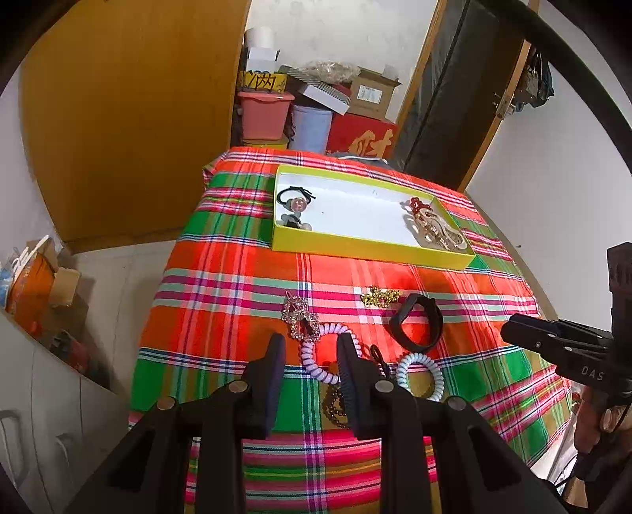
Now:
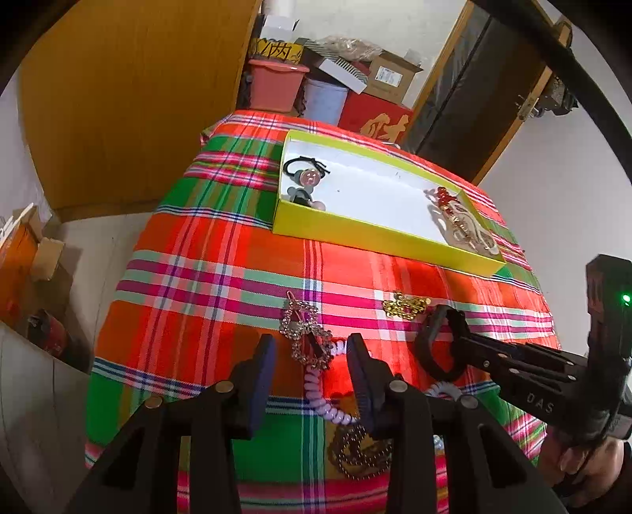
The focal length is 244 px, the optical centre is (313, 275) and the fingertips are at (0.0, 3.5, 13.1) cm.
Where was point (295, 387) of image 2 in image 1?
[294, 357]
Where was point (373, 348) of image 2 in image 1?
[354, 329]
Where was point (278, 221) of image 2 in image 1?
[275, 241]
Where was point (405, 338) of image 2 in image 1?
[381, 321]
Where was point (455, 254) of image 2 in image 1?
[426, 253]
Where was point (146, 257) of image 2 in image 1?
[178, 273]
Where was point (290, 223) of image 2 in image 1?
[285, 242]
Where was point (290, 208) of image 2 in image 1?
[284, 230]
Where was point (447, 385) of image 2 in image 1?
[420, 356]
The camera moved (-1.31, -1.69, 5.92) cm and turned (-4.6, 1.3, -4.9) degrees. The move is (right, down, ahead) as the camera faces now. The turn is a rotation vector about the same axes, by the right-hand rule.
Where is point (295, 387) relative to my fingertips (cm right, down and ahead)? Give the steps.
Match in image 1: (294, 357)
Lens distortion: too large to triangulate
Estimated depth ≈ 13.4 cm
Right of the camera ≈ -1.1 cm
Down from the camera ≈ 6.6 cm
From the fingertips = (right, down, depth) − fingertips = (-1.1, 6.6, 13.4) − (0.0, 3.5, 13.1) = (-1.1, 3.1, 0.3) cm
Would closing now pinch that exact spot? no
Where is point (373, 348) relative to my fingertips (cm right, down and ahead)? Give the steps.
Match in image 1: (354, 329)
Lens distortion: too large to triangulate
Estimated depth ≈ 16.2 cm
Right of the camera ≈ 4.2 cm
Down from the camera ≈ 5.1 cm
From the fingertips = (right, down, depth) − fingertips = (4.2, 5.1, 16.2) − (0.0, 3.5, 13.1) = (4.2, 1.6, 3.1) cm
Would closing now pinch that exact spot? no
